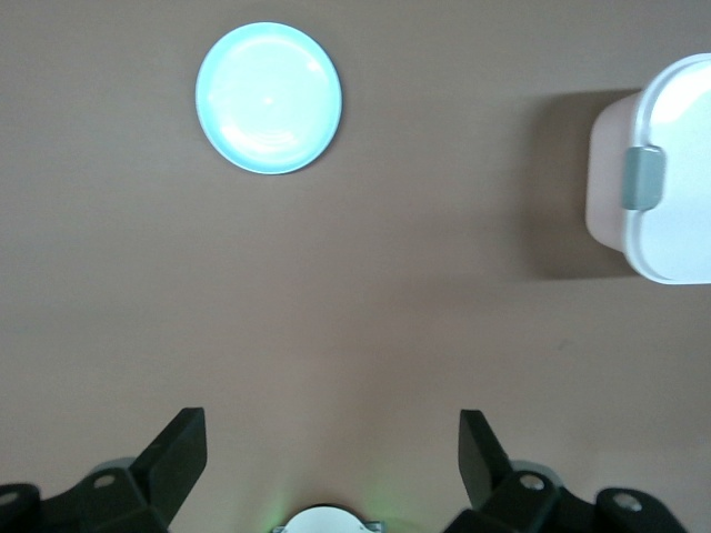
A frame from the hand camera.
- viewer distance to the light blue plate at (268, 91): 56.1 centimetres
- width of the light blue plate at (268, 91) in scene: 18.8 centimetres
